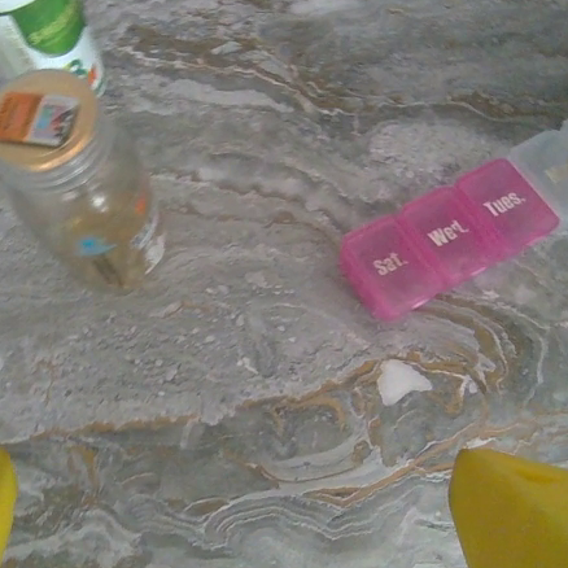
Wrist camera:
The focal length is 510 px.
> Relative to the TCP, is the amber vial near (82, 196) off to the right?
no
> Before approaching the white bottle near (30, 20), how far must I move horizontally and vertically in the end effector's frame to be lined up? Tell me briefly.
The gripper should go 88 millimetres left and 82 millimetres up.
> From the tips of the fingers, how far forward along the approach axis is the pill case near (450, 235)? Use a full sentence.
The remaining forward travel before the fingers are even with the pill case near (450, 235) is 131 millimetres.
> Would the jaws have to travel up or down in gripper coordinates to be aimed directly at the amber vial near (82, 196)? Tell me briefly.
It's up.
